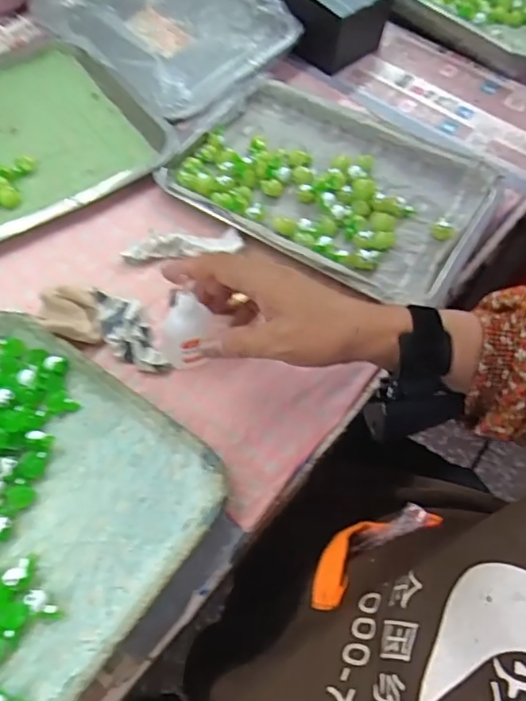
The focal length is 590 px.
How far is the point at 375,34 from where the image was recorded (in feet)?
2.295

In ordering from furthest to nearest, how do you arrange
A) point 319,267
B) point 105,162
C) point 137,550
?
point 105,162 > point 319,267 > point 137,550

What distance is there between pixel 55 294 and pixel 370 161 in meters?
0.345

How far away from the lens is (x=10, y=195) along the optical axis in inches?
22.34

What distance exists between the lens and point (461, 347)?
0.429 metres

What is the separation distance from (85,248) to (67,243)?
0.055 feet

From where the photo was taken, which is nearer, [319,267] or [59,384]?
[59,384]

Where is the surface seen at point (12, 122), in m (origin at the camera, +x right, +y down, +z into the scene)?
(-0.275, -0.250, 0.626)

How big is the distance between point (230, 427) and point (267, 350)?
8.8 centimetres

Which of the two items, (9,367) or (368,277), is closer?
(9,367)

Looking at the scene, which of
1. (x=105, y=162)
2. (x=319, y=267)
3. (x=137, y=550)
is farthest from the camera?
(x=105, y=162)

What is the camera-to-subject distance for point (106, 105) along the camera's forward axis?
642 mm

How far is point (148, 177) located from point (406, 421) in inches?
13.65

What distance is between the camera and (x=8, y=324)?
1.591 ft

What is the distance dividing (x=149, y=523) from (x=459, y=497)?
0.285 metres

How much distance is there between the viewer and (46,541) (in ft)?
1.353

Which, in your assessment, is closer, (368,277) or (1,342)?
(1,342)

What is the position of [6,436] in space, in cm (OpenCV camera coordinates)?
(-19.1, 6.4, 43.3)

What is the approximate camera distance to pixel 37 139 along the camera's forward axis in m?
0.616

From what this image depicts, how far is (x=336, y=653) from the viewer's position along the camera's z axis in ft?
1.215

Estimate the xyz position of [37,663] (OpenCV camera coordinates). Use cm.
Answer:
(-14.3, 19.9, 37.5)

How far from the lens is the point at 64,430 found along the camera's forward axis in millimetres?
455

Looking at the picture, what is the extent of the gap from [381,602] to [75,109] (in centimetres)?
57.9
